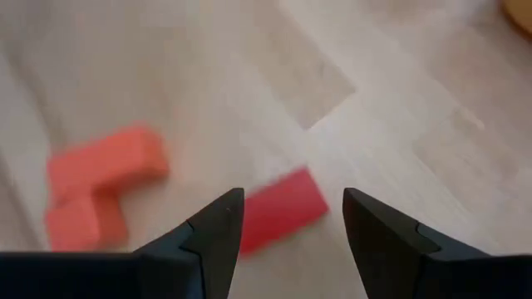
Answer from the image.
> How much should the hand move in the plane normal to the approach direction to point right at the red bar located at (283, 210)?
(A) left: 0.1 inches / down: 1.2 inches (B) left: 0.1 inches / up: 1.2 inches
A
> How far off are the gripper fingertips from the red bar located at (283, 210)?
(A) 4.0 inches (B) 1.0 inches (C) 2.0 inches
C
